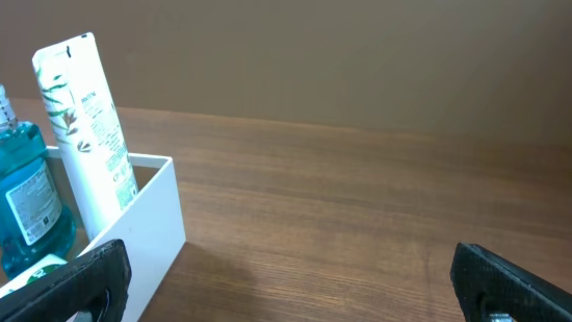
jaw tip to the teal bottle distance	28.5 cm
